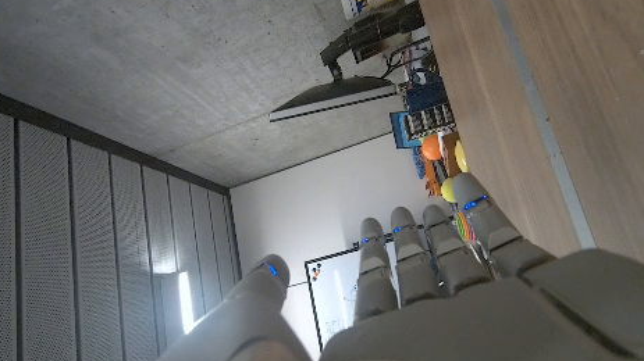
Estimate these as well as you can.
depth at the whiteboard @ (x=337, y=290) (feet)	6.4
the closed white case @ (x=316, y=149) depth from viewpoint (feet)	no closed white case in this image
